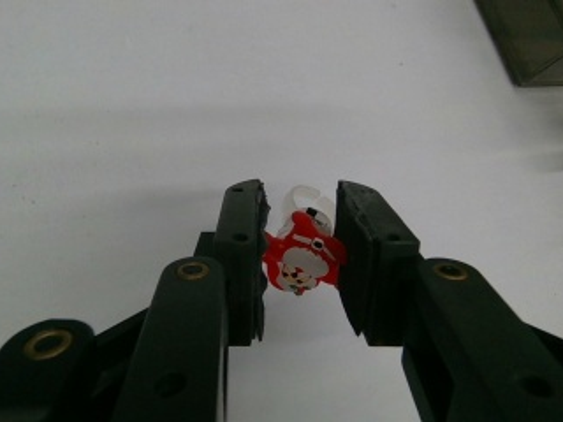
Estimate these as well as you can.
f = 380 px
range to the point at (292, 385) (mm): 138
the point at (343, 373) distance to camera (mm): 145
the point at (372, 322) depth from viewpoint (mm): 84
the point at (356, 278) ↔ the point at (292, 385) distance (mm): 69
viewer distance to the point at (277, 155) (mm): 166
